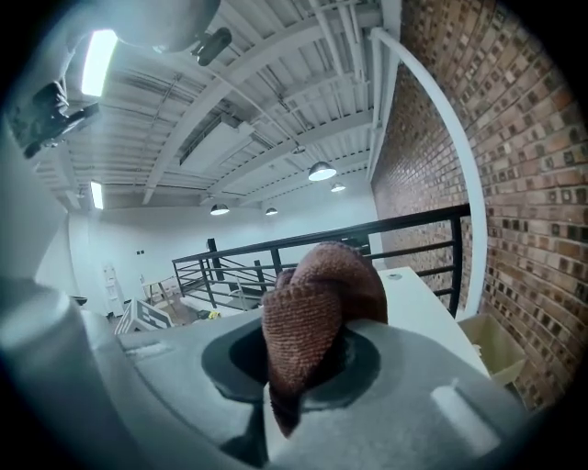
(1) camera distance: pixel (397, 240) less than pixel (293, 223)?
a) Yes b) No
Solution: a
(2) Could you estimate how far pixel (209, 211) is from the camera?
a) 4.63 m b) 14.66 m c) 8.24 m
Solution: a
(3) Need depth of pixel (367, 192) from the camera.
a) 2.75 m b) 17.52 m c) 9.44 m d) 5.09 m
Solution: d
